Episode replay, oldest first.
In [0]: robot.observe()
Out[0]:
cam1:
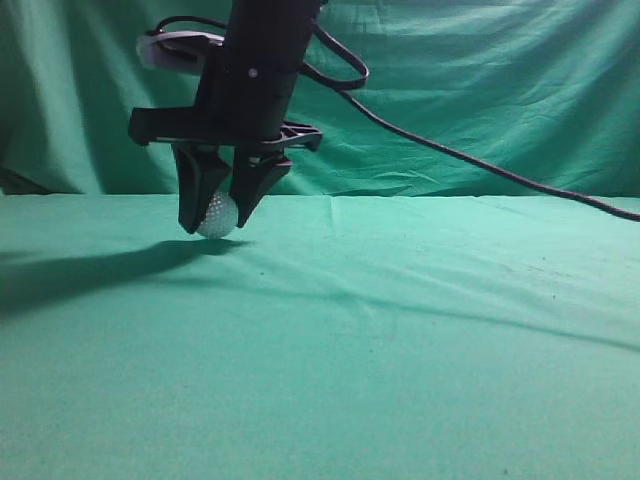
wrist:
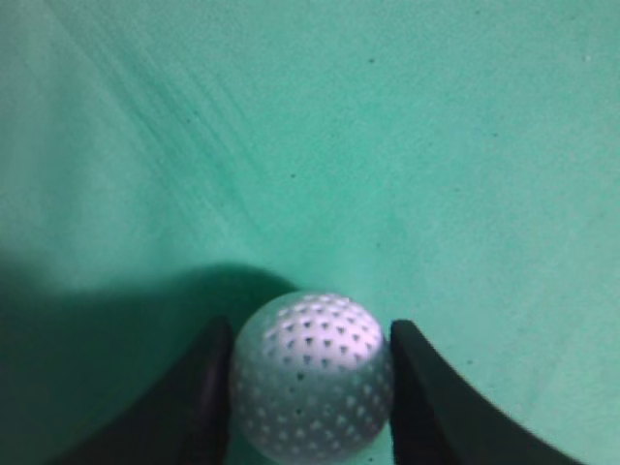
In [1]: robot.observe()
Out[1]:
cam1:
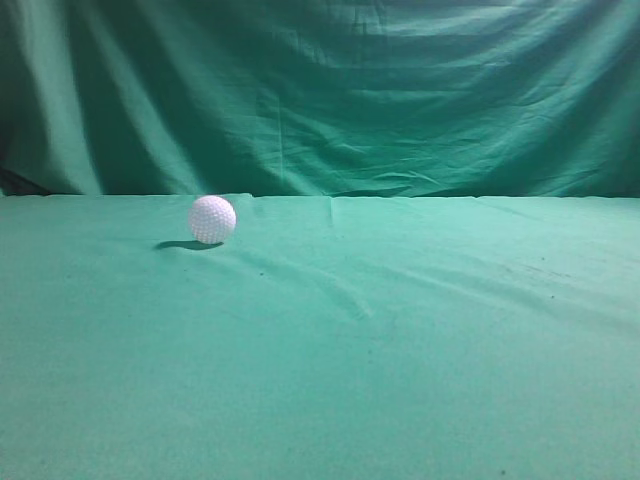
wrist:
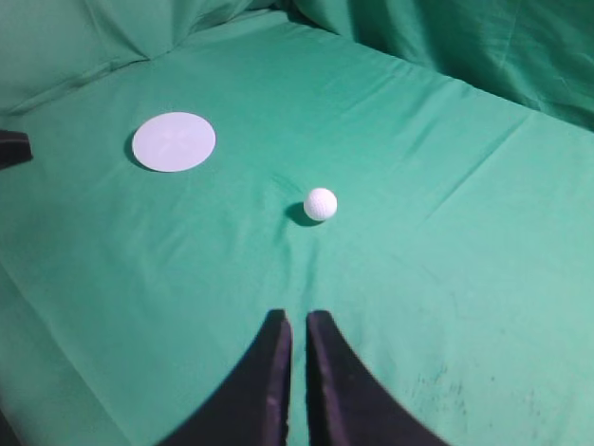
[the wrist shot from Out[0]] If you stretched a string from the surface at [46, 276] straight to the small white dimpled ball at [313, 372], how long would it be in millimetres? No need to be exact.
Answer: Approximately 103 millimeters.
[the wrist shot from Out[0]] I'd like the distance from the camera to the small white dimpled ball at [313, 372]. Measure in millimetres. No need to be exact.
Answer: Roughly 99 millimeters from the viewpoint.
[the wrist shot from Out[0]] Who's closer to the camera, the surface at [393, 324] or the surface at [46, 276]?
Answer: The surface at [393, 324] sits closer.
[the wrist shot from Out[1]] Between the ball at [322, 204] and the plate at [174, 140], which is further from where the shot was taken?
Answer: The plate is more distant.
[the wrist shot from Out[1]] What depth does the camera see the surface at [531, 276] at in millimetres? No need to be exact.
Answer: 500 millimeters.
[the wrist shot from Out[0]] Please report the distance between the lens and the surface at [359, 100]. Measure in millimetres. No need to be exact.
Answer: That's 160 millimeters.
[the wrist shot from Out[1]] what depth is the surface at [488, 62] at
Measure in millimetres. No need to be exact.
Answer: Somewhere near 732 millimeters.
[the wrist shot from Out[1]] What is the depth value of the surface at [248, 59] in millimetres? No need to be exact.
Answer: Approximately 844 millimeters.
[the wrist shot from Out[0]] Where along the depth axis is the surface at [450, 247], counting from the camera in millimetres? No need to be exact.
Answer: Close to 153 millimeters.
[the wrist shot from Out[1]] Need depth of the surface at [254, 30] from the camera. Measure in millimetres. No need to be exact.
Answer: Around 915 millimeters.
